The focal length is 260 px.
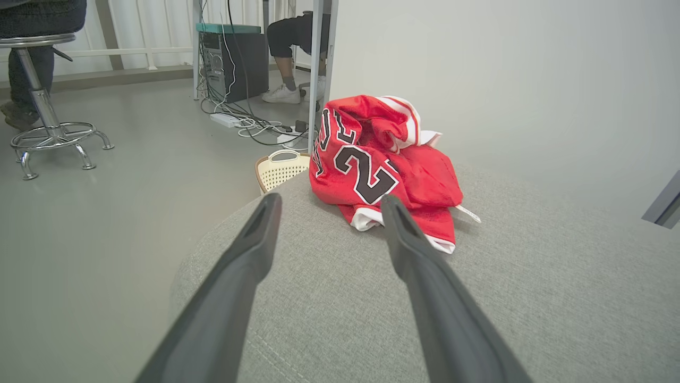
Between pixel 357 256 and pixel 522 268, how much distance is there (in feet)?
0.535

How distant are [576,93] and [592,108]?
0.050 metres

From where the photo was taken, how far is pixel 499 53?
2.182ft

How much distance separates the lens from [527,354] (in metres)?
0.192

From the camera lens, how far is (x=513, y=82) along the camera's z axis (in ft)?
2.199

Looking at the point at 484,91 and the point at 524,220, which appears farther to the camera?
the point at 484,91

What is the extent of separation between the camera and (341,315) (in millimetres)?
213

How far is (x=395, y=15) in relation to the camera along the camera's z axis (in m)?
0.775

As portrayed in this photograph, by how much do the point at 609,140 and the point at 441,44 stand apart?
481 mm

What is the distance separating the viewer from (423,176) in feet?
0.978

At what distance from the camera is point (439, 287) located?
0.209 feet

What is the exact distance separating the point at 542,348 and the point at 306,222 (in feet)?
0.777

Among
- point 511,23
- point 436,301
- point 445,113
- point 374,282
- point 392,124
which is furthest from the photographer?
point 445,113

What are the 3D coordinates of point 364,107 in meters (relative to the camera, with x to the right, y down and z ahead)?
(0.033, -0.096, 0.328)

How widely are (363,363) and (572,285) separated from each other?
214mm

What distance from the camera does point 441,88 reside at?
0.784 metres

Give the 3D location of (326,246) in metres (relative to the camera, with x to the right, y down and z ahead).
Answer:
(-0.012, 0.065, 0.271)

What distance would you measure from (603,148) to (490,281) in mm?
646

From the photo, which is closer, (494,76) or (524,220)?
(524,220)

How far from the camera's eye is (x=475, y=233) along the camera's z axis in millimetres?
292

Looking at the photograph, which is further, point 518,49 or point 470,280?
point 518,49

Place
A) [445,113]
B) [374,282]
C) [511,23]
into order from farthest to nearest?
[445,113] > [511,23] > [374,282]

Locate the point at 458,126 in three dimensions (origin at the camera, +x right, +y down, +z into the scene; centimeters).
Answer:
(36.6, -17.6, 79.2)
